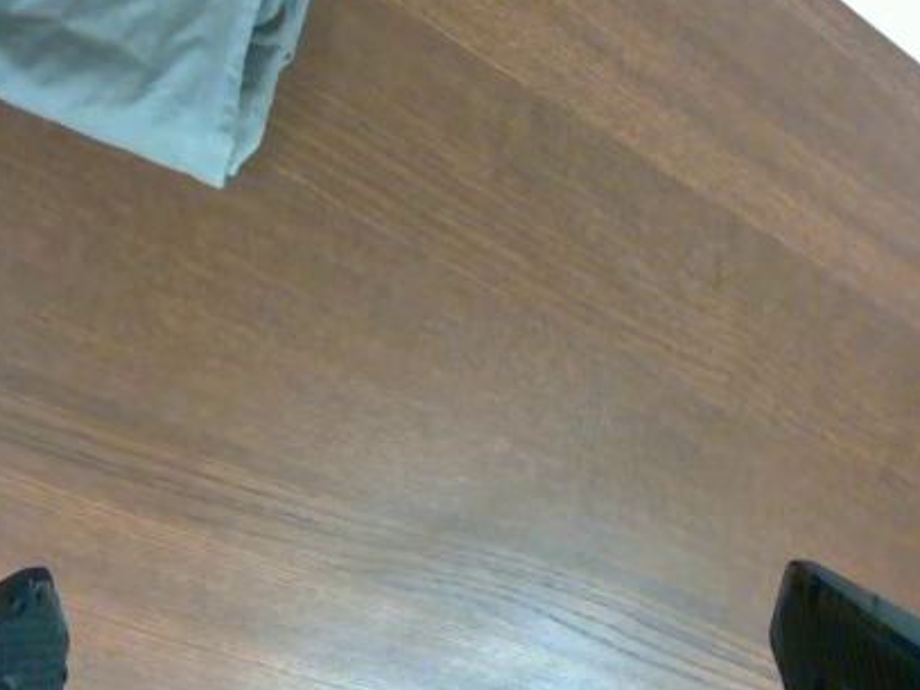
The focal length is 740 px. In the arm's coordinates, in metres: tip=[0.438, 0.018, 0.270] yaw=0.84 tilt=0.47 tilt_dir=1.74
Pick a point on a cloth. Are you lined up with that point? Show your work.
Cloth: at (123, 30)
Going straight down, the gripper lands at: (250, 360)
Gap right in the image ≈ -0.053 m
Gap up in the image ≈ 0.143 m
Image right, in the arm's axes = (cos(yaw), sin(yaw)) = (cos(0.84), sin(0.84)) = (0.667, 0.745)
Image up, in the arm's axes = (-sin(yaw), cos(yaw)) = (-0.745, 0.667)
Move = gap right × image right + gap up × image up = -0.053 × (0.667, 0.745) + 0.143 × (-0.745, 0.667) = (-0.142, 0.056) m
New position = tip + move = (0.438, 0.018) + (-0.142, 0.056) = (0.296, 0.074) m
Length of the move = √((-0.142)² + 0.056²) = 0.153 m
Lined up (within 0.02 m)? 0.153 ≥ 0.02, so no
